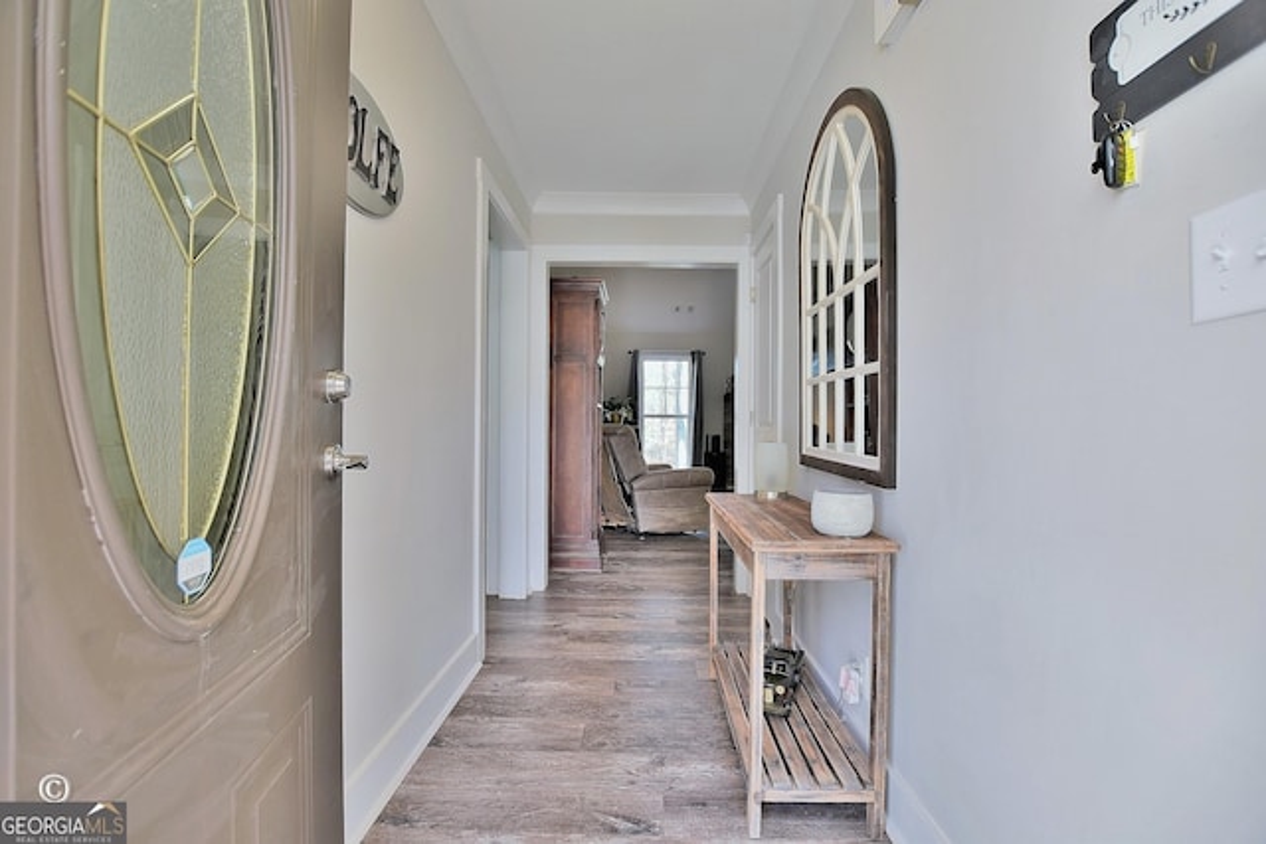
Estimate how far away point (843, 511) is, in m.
1.612
